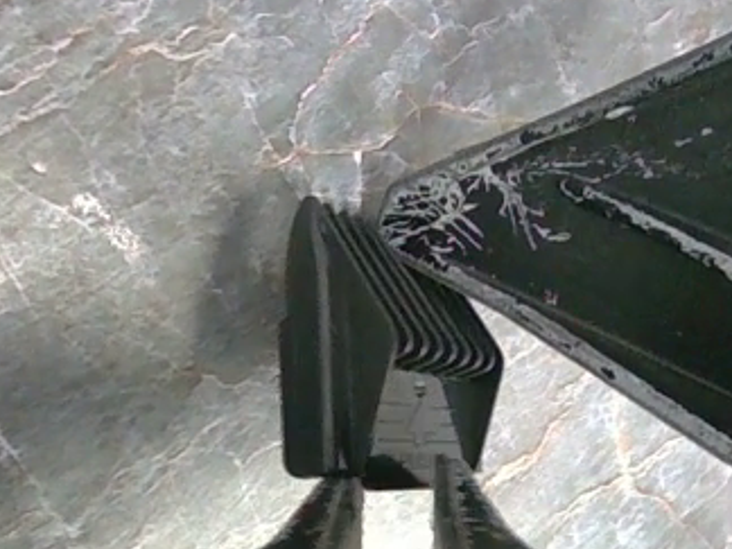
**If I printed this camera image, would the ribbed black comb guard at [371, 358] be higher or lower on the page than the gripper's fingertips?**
Higher

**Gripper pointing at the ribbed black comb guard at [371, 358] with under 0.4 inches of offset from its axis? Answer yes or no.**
No

